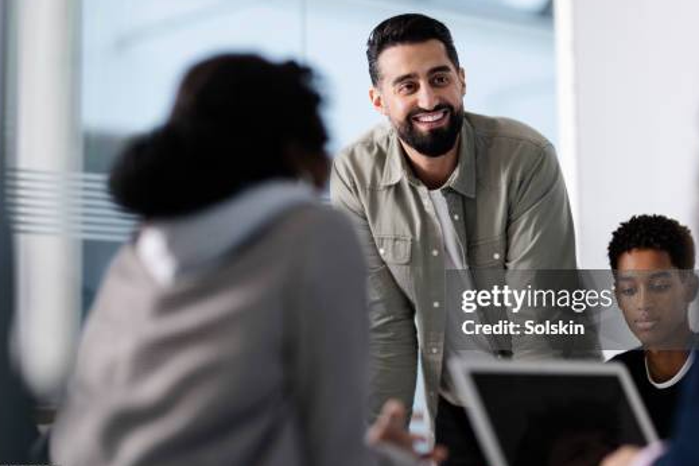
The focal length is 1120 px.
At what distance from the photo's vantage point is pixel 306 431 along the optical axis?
113 cm

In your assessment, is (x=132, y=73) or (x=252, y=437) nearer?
(x=252, y=437)

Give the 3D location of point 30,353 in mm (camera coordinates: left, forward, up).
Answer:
(908, 3219, -343)

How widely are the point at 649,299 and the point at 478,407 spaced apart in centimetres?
125

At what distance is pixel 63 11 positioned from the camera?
3.38 metres

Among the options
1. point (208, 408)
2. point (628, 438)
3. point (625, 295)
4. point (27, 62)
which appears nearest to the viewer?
point (208, 408)

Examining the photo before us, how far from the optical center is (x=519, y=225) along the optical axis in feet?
8.45

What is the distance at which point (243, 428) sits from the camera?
3.63 feet

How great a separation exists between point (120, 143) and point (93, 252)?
0.34m

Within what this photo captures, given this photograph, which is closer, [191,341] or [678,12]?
[191,341]

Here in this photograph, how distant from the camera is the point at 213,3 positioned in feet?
12.1

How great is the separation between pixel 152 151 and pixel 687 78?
112 inches

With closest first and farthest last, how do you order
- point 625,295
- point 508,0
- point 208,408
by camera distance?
point 208,408 → point 625,295 → point 508,0

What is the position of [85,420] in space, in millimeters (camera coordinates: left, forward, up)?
(271, 1160, -193)

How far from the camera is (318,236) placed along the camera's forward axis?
113cm

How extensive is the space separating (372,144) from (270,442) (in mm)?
1662

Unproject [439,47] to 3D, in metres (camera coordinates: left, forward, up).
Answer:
(-0.21, 2.60, 0.43)

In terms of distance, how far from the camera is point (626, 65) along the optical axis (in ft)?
12.6

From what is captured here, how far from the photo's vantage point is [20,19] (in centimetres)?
335

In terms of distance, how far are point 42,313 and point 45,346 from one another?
10 centimetres

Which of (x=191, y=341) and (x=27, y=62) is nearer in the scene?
(x=191, y=341)

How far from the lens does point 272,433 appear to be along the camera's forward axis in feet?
3.66

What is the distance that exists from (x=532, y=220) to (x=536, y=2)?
330cm
